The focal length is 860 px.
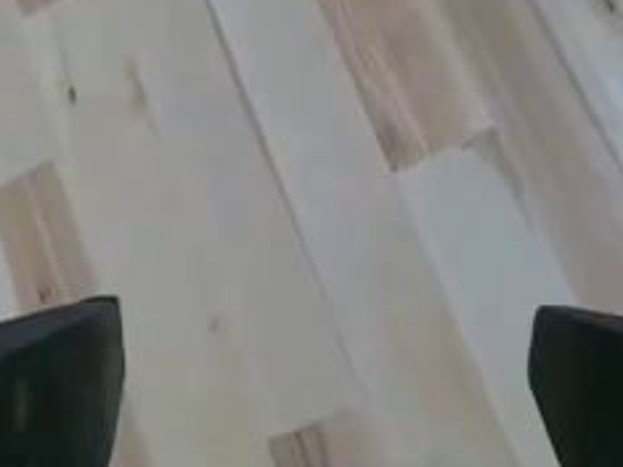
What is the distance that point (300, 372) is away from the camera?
34.6 centimetres

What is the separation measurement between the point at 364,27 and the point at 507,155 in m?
0.081

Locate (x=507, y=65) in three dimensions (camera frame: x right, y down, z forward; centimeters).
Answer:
(7.7, -6.7, 34.3)

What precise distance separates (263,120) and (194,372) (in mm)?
110

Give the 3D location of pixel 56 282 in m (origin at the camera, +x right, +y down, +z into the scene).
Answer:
(-0.114, 0.022, 0.379)

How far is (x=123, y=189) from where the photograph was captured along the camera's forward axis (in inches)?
14.88

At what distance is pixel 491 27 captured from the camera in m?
0.347

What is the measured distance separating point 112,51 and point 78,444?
1.057ft

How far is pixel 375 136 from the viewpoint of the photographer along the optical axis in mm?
352

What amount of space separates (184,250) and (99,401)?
268 millimetres

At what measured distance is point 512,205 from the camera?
13.18 inches

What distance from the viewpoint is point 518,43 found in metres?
0.344

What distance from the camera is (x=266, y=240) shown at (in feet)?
1.174

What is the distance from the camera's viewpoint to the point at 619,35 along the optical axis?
0.334m

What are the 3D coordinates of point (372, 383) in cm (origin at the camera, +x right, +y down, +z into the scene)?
(2.3, 5.7, 33.8)

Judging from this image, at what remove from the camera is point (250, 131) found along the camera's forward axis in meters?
0.367

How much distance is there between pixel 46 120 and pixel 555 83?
225 millimetres

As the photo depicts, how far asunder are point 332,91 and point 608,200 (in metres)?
0.116
